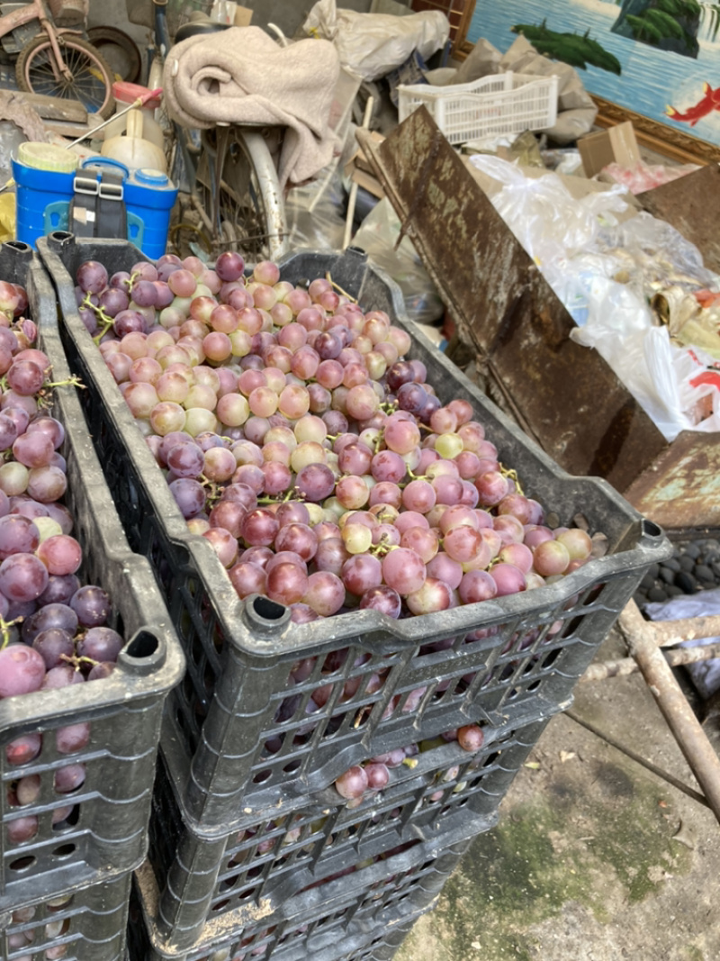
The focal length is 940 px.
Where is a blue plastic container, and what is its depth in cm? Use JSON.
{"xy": [58, 197], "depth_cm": 167.7}
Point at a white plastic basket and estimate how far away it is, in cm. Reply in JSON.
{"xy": [486, 104], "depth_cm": 272.3}
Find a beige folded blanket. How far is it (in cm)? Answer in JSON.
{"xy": [257, 90], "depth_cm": 190.0}
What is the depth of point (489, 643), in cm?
99.0
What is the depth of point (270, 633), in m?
0.87
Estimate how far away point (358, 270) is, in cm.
137.8
